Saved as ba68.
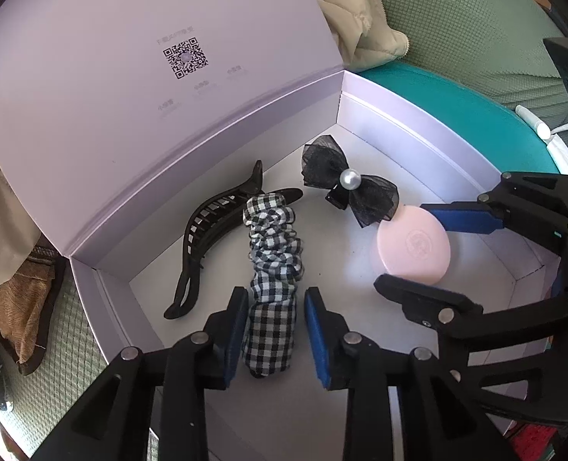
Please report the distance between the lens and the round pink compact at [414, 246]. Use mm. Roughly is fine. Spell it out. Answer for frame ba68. one hundred eighteen millimetres
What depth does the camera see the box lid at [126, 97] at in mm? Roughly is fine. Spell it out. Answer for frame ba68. seventy-nine millimetres
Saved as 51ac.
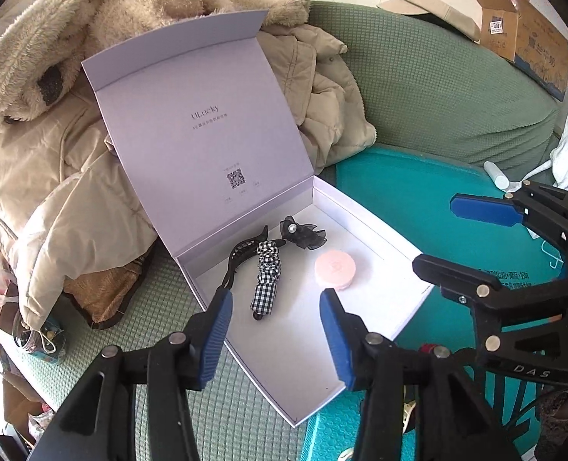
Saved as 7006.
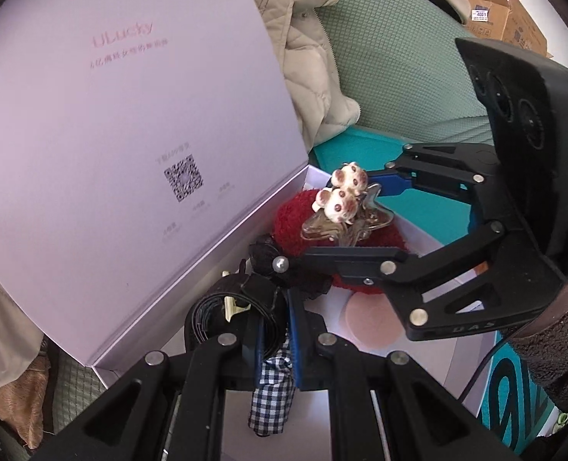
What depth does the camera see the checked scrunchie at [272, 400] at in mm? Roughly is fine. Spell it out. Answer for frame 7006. one hundred fourteen millimetres
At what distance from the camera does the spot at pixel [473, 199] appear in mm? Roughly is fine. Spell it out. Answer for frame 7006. one hundred three millimetres
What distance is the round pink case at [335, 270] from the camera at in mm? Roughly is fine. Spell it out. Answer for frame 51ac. two hundred seventy-four millimetres
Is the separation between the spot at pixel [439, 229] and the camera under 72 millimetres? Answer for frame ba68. no
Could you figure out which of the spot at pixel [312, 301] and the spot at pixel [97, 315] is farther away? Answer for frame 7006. the spot at pixel [312, 301]
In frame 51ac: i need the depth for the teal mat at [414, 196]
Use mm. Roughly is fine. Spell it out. three hundred eighty-four millimetres
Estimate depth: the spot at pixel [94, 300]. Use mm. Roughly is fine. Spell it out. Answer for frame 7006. eighty-two millimetres
